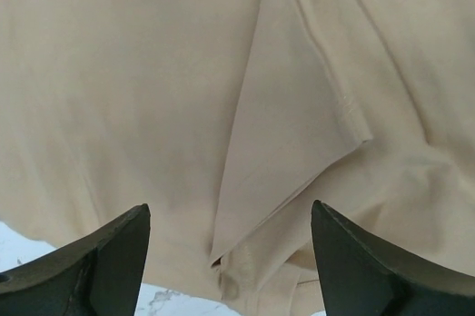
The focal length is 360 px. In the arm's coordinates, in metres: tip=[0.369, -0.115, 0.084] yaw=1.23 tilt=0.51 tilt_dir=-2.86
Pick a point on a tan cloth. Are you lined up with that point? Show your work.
Tan cloth: pixel (224, 89)
Spot straight below the gripper: (261, 157)
Offset right in the image ≈ -0.025 m
Offset up in the image ≈ 0.032 m
Image right, in the arm's axes = (cos(yaw), sin(yaw)) = (cos(1.23), sin(1.23)) = (0.334, 0.942)
Image up, in the arm's axes = (-sin(yaw), cos(yaw)) = (-0.942, 0.334)
Move = offset right * image right + offset up * image up = -0.025 * (0.334, 0.942) + 0.032 * (-0.942, 0.334) = (-0.038, -0.013) m
Target = tip + move = (0.369, -0.115) + (-0.038, -0.013) = (0.331, -0.128) m
Length of the move = sqrt((-0.038)^2 + (-0.013)^2) = 0.040 m
Lined up (within 0.02 m)? 0.040 >= 0.02, so no
